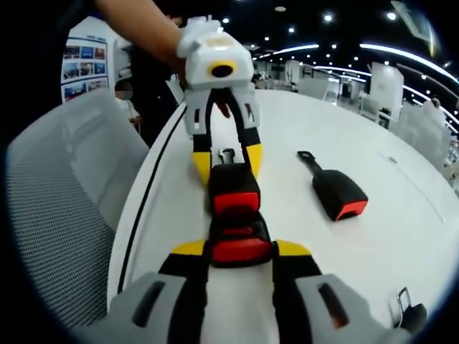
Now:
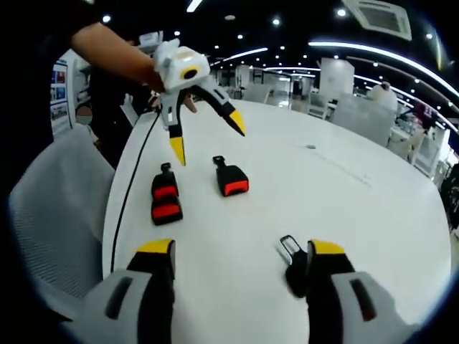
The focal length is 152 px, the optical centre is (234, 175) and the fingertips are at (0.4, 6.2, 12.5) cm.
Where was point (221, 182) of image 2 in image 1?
[334, 198]
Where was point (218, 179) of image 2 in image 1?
[315, 188]
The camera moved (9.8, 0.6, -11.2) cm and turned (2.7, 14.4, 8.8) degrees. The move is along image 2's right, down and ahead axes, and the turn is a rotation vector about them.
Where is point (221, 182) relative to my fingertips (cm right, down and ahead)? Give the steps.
Match in image 1: (334, 198)
Lens distortion: too large to triangulate
Estimated depth: about 26.5 cm
Right of the camera = (x - centre x) * depth / focal length = (221 - 234) * 26.5 / 152 = -2.3 cm
Down from the camera = (y - centre y) * depth / focal length = (182 - 175) * 26.5 / 152 = 1.2 cm
From the fingertips = (right, down, depth) - fingertips = (-2.3, 1.2, 26.5) - (0.4, 6.2, 12.5) = (-2.7, -5.0, 14.0) cm
Between the fingers? no
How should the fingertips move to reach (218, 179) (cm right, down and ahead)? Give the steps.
Match in image 1: (315, 188)
Lens distortion: too large to triangulate
Estimated depth: about 28.3 cm
Right of the camera = (x - centre x) * depth / focal length = (218 - 234) * 28.3 / 152 = -3.0 cm
Down from the camera = (y - centre y) * depth / focal length = (179 - 175) * 28.3 / 152 = 0.7 cm
From the fingertips = (right, down, depth) - fingertips = (-3.0, 0.7, 28.3) - (0.4, 6.2, 12.5) = (-3.4, -5.5, 15.8) cm
Between the fingers? no
